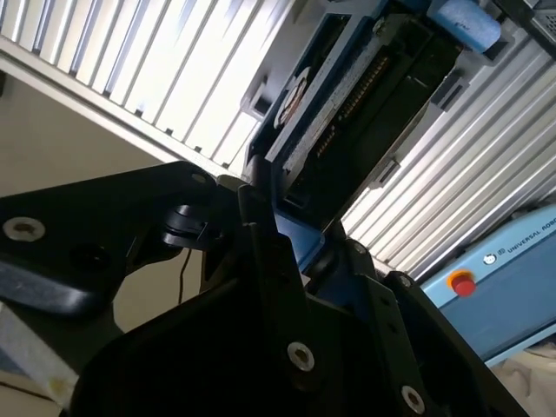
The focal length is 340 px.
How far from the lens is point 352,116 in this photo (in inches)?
4.92

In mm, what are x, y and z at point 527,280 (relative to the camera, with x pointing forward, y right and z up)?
(485, 357, -103)

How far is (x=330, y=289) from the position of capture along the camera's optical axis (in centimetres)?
11.6

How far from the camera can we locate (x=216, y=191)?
0.364 ft

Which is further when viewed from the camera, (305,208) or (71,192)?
(305,208)

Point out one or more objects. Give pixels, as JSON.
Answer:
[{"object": "disk", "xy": [294, 97]}]

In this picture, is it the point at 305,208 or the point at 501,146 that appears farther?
the point at 501,146

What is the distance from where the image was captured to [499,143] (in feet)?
1.386

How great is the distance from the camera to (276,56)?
370 mm

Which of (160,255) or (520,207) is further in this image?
(520,207)

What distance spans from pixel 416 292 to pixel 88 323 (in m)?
0.093

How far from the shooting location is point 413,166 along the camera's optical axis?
0.439 meters

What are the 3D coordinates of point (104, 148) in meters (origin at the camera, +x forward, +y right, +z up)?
(1.271, -0.643, 0.223)

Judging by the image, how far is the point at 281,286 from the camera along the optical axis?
0.263 feet

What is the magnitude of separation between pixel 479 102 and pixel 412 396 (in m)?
0.423

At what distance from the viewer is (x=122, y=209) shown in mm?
83

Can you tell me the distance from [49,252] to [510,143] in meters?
0.496

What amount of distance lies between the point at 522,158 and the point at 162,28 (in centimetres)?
45.8
